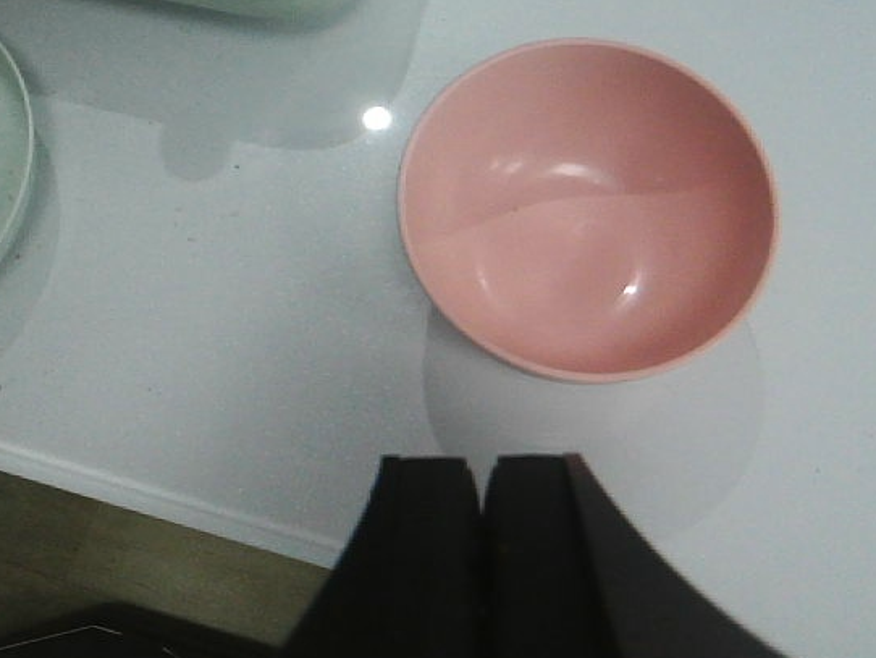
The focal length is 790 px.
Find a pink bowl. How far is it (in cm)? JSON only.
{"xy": [589, 206], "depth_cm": 33.4}
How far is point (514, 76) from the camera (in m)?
0.317
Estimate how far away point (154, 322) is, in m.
0.324
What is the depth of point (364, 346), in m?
0.324
